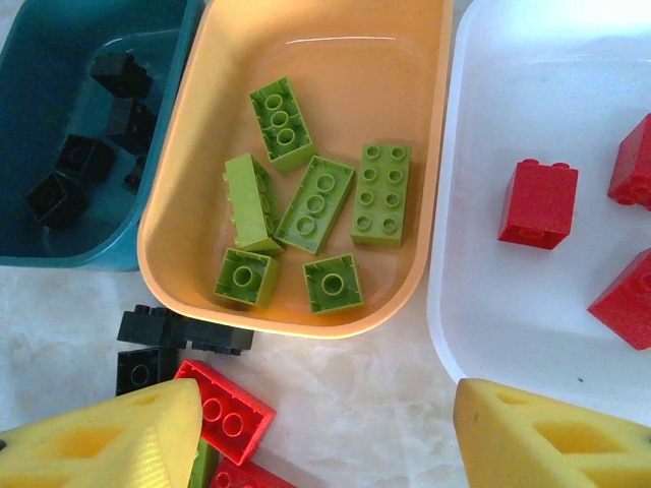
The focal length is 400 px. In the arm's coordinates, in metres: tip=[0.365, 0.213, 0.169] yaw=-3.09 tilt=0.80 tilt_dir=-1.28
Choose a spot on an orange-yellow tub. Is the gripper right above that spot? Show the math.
Orange-yellow tub: pixel (356, 61)
Going straight down, the gripper lands at: (389, 387)
Error right in the picture ≈ -0.010 m
Error up in the picture ≈ 0.235 m
Picture right, in the arm's axes = (cos(yaw), sin(yaw)) = (cos(-3.09), sin(-3.09)) = (-0.999, -0.052)
Picture up, in the arm's axes = (-sin(yaw), cos(yaw)) = (0.052, -0.999)
Move = error right × picture right + error up × picture up = -0.010 × (-0.999, -0.052) + 0.235 × (0.052, -0.999) = (0.022, -0.234) m
Goal = tip + move = (0.365, 0.213) + (0.022, -0.234) = (0.387, -0.021) m
Length of the move = √(0.022² + (-0.234)²) = 0.235 m
Lined up (within 0.02 m)? 0.235 ≥ 0.02, so no
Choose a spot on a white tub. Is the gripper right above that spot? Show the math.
White tub: pixel (488, 295)
Going straight down, the gripper lands at: (389, 387)
Error right in the picture ≈ 0.063 m
Error up in the picture ≈ 0.053 m
Picture right, in the arm's axes = (cos(yaw), sin(yaw)) = (cos(-3.09), sin(-3.09)) = (-0.999, -0.052)
Picture up, in the arm's axes = (-sin(yaw), cos(yaw)) = (0.052, -0.999)
Move = error right × picture right + error up × picture up = 0.063 × (-0.999, -0.052) + 0.053 × (0.052, -0.999) = (-0.060, -0.056) m
Goal = tip + move = (0.365, 0.213) + (-0.060, -0.056) = (0.305, 0.157) m
Length of the move = √((-0.060)² + (-0.056)²) = 0.082 m
Lined up (within 0.02 m)? 0.082 ≥ 0.02, so no
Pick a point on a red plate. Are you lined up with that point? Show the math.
Red plate: pixel (226, 410)
Going straight down, the gripper lands at: (389, 387)
Error right in the picture ≈ -0.095 m
Error up in the picture ≈ -0.012 m
Picture right, in the arm's axes = (cos(yaw), sin(yaw)) = (cos(-3.09), sin(-3.09)) = (-0.999, -0.052)
Picture up, in the arm's axes = (-sin(yaw), cos(yaw)) = (0.052, -0.999)
Move = error right × picture right + error up × picture up = -0.095 × (-0.999, -0.052) + (-0.012) × (0.052, -0.999) = (0.094, 0.017) m
Goal = tip + move = (0.365, 0.213) + (0.094, 0.017) = (0.459, 0.230) m
Length of the move = √(0.094² + 0.017²) = 0.096 m
Lined up (within 0.02 m)? 0.096 ≥ 0.02, so no
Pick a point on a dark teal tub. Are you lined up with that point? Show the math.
Dark teal tub: pixel (41, 41)
Going straight down, the gripper lands at: (389, 387)
Error right in the picture ≈ -0.262 m
Error up in the picture ≈ 0.270 m
Picture right, in the arm's axes = (cos(yaw), sin(yaw)) = (cos(-3.09), sin(-3.09)) = (-0.999, -0.052)
Picture up, in the arm's axes = (-sin(yaw), cos(yaw)) = (0.052, -0.999)
Move = error right × picture right + error up × picture up = -0.262 × (-0.999, -0.052) + 0.270 × (0.052, -0.999) = (0.276, -0.256) m
Goal = tip + move = (0.365, 0.213) + (0.276, -0.256) = (0.641, -0.043) m
Length of the move = √(0.276² + (-0.256)²) = 0.376 m
Lined up (within 0.02 m)? 0.376 ≥ 0.02, so no
